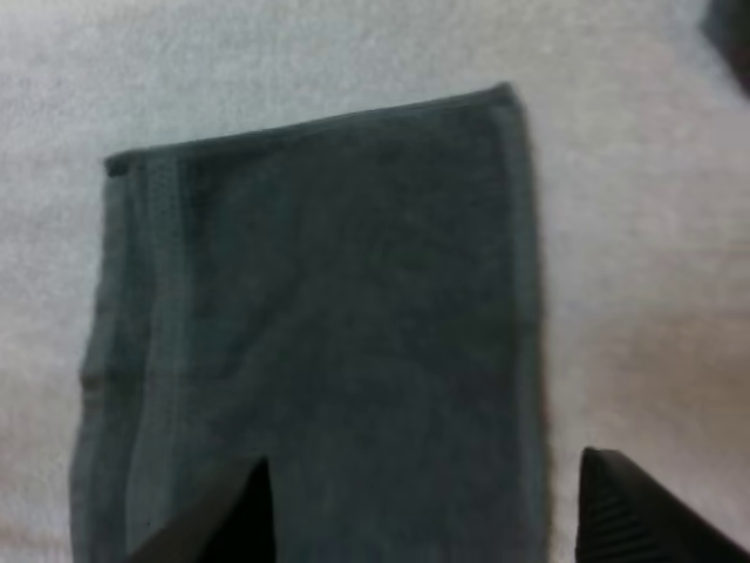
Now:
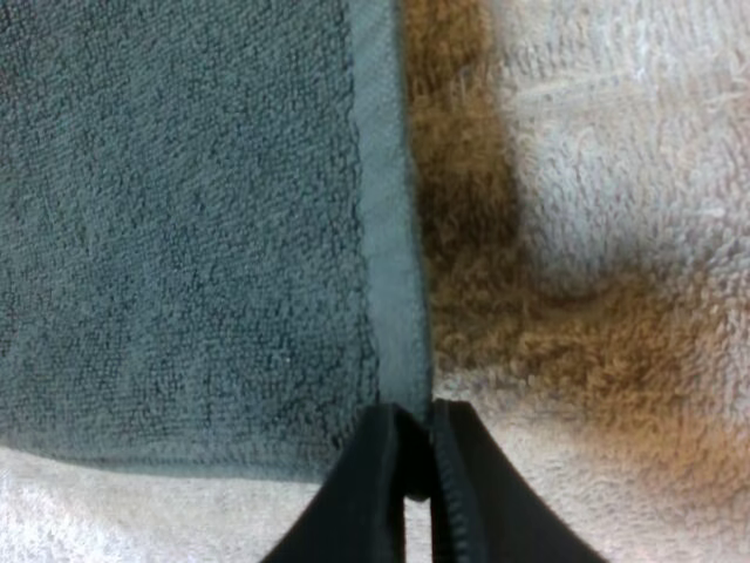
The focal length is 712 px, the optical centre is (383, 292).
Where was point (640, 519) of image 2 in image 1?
out of view
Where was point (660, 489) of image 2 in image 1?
out of view
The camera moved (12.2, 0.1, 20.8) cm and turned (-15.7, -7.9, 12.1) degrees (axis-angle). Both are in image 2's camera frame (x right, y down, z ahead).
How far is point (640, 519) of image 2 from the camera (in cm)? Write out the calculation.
In image 1: out of view, so can't triangulate
Depth ≈ 15.4 cm
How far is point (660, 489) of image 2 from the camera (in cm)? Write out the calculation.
In image 1: out of view, so can't triangulate
Depth ≈ 15.1 cm
